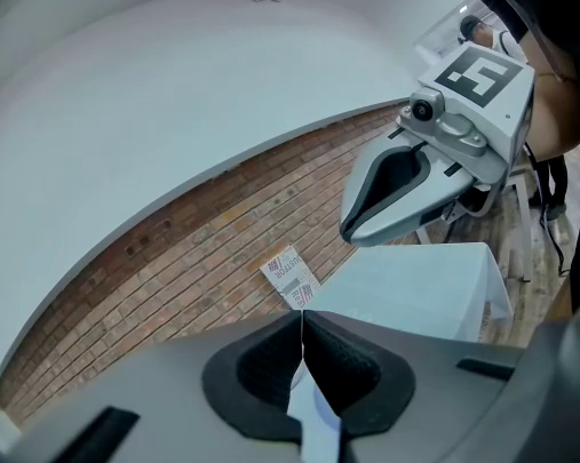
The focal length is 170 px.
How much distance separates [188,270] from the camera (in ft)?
2.117

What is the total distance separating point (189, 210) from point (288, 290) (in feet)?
1.783

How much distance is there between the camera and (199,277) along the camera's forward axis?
65.7cm

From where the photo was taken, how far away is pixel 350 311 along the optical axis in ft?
1.741

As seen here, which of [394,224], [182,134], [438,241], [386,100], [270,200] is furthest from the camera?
[438,241]

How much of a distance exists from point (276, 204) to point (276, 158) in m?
0.238

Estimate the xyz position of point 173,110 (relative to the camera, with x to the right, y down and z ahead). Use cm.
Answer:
(-48.0, -47.7, 53.2)

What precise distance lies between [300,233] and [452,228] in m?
1.840

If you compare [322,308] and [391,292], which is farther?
[322,308]

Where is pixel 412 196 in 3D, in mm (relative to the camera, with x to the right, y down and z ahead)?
(82, -23, 98)

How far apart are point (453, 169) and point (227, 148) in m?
0.684

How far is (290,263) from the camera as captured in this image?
75.5 centimetres

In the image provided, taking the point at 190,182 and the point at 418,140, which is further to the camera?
the point at 190,182

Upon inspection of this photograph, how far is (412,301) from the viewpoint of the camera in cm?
40.1

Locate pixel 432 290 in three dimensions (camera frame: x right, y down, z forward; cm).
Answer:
(39.4, 17.3, 37.8)

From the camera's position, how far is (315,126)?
32.15 inches

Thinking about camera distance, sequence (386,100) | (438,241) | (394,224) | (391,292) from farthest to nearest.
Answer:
1. (438,241)
2. (386,100)
3. (391,292)
4. (394,224)

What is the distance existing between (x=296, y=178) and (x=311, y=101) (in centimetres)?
42.9

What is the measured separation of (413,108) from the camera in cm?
9.6

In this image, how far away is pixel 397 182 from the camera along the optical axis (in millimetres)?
141

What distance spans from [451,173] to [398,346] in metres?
0.115

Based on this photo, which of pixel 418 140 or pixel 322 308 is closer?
pixel 418 140

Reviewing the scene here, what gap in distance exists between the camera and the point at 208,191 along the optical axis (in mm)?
698
